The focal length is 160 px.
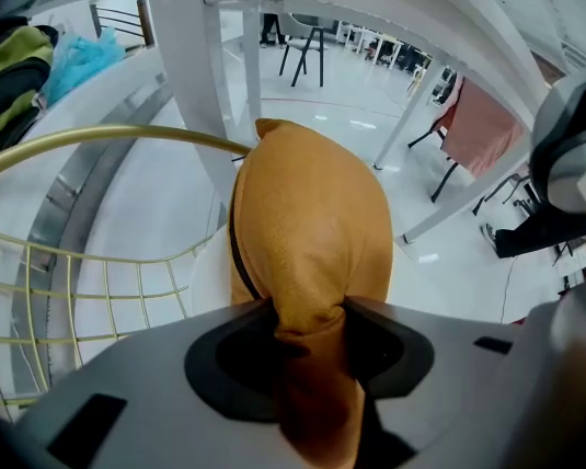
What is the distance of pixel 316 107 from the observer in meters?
1.170

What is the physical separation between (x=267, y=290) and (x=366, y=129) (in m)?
1.431

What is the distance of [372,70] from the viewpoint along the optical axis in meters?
1.982

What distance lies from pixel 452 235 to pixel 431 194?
11.62 inches

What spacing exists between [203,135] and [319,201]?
0.512 ft

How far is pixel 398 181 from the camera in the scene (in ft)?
2.840

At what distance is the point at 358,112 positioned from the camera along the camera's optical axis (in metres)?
1.202

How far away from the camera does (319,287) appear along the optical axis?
9.6 centimetres

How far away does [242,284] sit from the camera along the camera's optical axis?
0.384ft

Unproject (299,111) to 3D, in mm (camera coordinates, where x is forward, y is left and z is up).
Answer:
(1129, -41, 998)

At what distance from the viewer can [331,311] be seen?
0.301ft

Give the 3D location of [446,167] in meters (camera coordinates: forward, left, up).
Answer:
(0.986, -1.281, 0.539)

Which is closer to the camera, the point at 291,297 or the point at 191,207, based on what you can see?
the point at 291,297

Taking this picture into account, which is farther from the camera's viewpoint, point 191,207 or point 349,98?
point 349,98

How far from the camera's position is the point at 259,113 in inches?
22.03

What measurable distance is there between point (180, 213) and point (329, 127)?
43.57 inches

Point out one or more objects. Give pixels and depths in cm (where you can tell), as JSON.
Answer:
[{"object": "red cloth", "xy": [480, 123]}, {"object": "blue bag", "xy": [84, 53]}, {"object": "orange fabric", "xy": [309, 228], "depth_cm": 10.3}]

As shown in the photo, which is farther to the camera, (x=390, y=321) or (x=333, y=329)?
(x=333, y=329)
